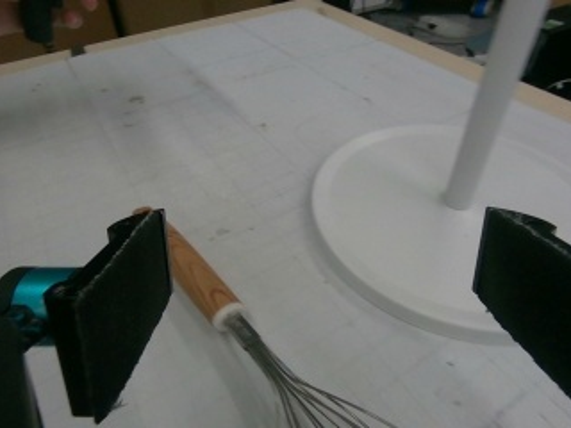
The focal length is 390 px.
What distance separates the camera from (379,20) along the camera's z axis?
2531mm

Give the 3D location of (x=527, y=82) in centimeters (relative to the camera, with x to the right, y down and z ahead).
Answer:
(90.1, -48.9, 144.4)

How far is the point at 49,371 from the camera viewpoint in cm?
20.3

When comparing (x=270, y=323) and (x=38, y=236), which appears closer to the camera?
(x=270, y=323)

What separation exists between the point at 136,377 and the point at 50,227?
0.148 m

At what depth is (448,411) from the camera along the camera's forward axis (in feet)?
0.603

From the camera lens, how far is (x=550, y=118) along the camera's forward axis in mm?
375

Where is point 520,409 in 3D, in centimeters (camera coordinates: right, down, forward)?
(11.1, 9.3, 18.3)

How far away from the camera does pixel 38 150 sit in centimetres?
36.1

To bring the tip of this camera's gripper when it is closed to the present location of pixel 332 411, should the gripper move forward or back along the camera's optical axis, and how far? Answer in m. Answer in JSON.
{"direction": "forward", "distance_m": 0.072}

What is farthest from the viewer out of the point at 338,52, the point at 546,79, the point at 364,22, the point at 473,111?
the point at 546,79

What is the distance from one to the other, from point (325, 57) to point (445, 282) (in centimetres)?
36.7

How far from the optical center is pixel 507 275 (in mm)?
90

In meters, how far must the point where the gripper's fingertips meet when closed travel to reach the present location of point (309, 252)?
0.148

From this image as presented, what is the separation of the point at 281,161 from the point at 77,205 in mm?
167

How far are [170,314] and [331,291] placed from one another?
0.316 ft

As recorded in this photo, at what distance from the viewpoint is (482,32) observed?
2336 mm

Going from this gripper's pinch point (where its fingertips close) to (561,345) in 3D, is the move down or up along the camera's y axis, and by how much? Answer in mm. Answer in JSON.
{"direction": "down", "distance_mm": 19}

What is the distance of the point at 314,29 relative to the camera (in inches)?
22.88

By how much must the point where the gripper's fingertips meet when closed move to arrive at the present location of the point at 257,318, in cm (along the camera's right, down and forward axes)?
(-2.4, 5.4, 11.1)

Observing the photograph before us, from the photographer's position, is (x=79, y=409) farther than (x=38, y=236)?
No

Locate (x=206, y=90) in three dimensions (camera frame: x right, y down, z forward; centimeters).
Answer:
(-9.1, -14.2, 44.4)

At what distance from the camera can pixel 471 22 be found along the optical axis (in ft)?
8.148

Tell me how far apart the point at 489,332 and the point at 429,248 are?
0.196 ft

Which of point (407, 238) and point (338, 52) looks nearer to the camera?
point (407, 238)

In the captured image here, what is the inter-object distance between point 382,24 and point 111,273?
2800mm

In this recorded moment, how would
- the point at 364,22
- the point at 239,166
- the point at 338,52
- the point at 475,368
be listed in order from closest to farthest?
the point at 475,368 < the point at 239,166 < the point at 338,52 < the point at 364,22
